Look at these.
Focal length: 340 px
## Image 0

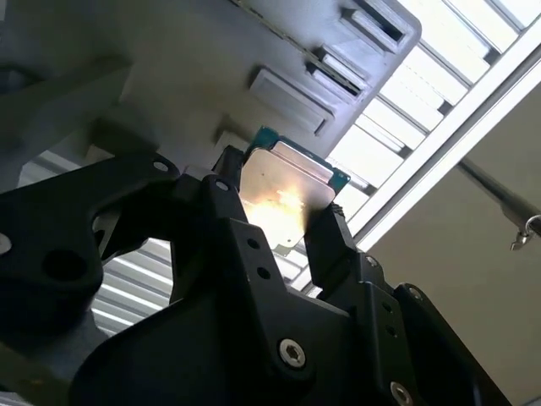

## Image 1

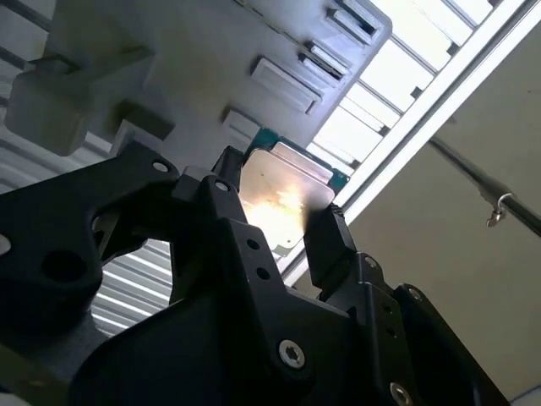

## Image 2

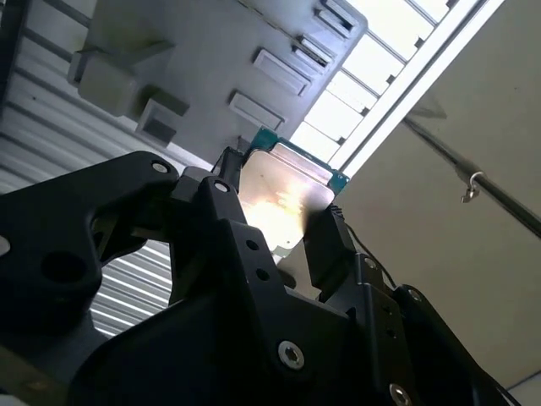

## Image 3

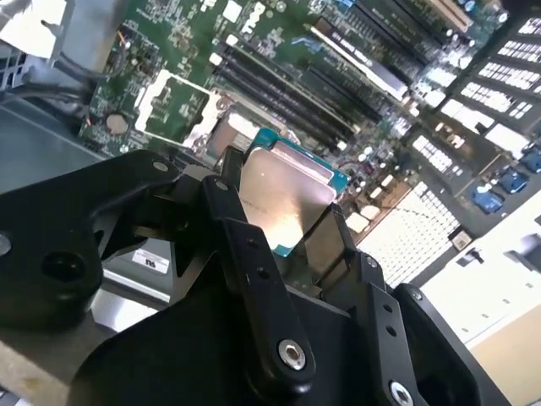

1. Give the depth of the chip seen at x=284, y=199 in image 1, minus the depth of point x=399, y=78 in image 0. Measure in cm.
-8.1 cm
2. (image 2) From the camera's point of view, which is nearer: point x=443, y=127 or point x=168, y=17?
Point x=168, y=17
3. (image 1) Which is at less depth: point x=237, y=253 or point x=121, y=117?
Point x=237, y=253
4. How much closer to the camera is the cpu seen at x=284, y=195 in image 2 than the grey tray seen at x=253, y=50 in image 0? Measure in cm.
6.5 cm
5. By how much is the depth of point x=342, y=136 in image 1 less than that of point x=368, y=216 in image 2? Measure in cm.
110.8 cm
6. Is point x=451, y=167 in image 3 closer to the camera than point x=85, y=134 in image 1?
No
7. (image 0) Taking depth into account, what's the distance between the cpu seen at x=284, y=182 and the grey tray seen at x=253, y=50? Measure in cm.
11.2 cm
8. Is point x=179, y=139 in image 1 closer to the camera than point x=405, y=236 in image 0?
Yes
